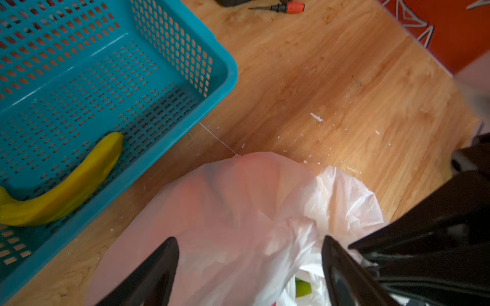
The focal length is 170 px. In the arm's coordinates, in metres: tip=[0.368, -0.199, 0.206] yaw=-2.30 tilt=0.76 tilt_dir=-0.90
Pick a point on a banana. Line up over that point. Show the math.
Banana: pixel (48, 202)
Where the gripper would land: (228, 216)
Offset right in the image ≈ -0.218 m
Offset up in the image ≈ 0.021 m
Image right, in the arm's axes = (cos(yaw), sin(yaw)) = (cos(-2.30), sin(-2.30)) = (-0.666, -0.746)
Image up, in the arm's axes = (-sin(yaw), cos(yaw)) = (0.746, -0.666)
Move = offset right * image right + offset up * image up = -0.218 * (-0.666, -0.746) + 0.021 * (0.746, -0.666) = (0.161, 0.149) m
Goal = tip + move = (0.368, -0.199) + (0.161, 0.149) = (0.529, -0.050) m
Length of the move = sqrt(0.161^2 + 0.149^2) = 0.219 m
Lined up to begin with (within 0.02 m)? 0.219 >= 0.02, so no
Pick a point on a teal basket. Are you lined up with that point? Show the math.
Teal basket: pixel (106, 66)
Where the gripper would land: (228, 216)
Offset right in the image ≈ -0.208 m
Offset up in the image ≈ 0.223 m
Image right, in the arm's axes = (cos(yaw), sin(yaw)) = (cos(-2.30), sin(-2.30)) = (-0.666, -0.746)
Image up, in the arm's axes = (-sin(yaw), cos(yaw)) = (0.746, -0.666)
Move = offset right * image right + offset up * image up = -0.208 * (-0.666, -0.746) + 0.223 * (0.746, -0.666) = (0.305, 0.007) m
Goal = tip + move = (0.368, -0.199) + (0.305, 0.007) = (0.673, -0.192) m
Length of the move = sqrt(0.305^2 + 0.007^2) = 0.305 m
Lined up (within 0.02 m)? 0.305 >= 0.02, so no
